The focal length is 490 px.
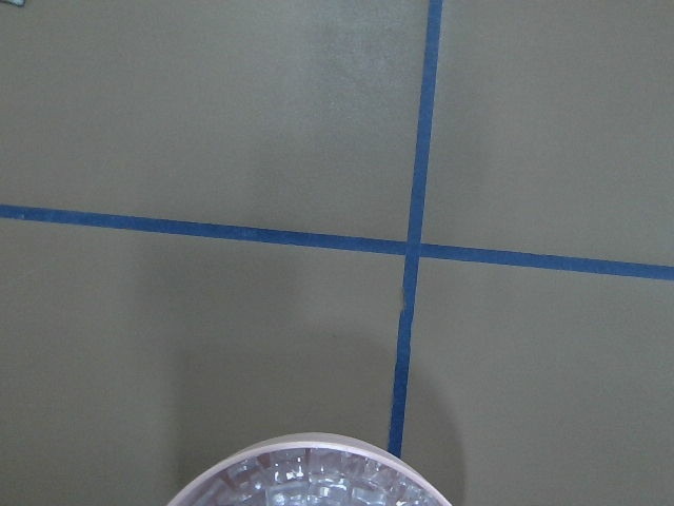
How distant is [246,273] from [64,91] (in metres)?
0.194

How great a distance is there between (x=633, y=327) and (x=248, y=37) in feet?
1.163

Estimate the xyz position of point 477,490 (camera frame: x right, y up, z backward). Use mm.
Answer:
(100, -172, -351)

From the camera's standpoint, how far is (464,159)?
1.174 feet

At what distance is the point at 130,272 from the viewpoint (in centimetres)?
35.8

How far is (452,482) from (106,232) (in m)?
0.311

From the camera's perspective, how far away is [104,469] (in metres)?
0.354

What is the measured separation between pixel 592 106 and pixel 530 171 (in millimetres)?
66

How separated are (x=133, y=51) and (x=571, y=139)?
332 mm

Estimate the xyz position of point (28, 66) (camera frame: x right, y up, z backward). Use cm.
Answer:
(-23.3, 13.9, -36.5)

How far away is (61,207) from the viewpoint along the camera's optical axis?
1.184 feet

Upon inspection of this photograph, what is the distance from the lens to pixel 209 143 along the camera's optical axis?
1.184ft

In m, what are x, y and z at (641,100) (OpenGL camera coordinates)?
(0.223, 0.111, -0.357)

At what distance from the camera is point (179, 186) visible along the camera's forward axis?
0.360 metres

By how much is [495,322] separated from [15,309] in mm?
353

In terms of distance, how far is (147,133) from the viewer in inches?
14.25

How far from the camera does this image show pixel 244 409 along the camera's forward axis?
35.4 centimetres

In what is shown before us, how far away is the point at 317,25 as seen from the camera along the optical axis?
1.190 feet
